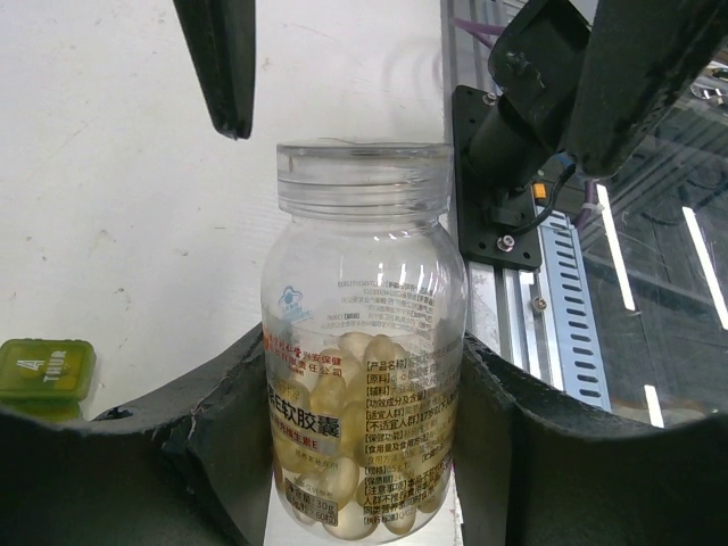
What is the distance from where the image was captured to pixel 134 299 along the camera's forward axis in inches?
10.42

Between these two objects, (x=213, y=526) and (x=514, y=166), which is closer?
(x=213, y=526)

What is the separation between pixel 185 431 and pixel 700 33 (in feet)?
0.32

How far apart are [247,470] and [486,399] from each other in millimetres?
54

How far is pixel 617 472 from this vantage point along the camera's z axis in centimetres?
4.8

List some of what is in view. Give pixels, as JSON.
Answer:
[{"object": "clear plastic bottle", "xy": [364, 341]}]

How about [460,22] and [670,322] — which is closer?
[670,322]

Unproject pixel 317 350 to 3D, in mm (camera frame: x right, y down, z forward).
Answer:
(-10, 15, 93)

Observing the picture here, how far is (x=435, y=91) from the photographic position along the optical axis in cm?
43.2

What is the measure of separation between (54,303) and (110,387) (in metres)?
0.06

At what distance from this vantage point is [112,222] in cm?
28.3

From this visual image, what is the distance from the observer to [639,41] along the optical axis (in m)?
0.08

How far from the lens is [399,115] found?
0.40 m

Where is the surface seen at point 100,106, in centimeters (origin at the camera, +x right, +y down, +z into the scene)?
(-19.2, -12.4, 32.1)

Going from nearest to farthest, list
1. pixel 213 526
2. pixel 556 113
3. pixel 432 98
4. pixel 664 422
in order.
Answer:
pixel 213 526 < pixel 556 113 < pixel 664 422 < pixel 432 98

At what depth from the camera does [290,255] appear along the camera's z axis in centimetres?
9.7

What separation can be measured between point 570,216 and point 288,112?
0.879 feet

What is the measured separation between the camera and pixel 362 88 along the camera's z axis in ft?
1.33
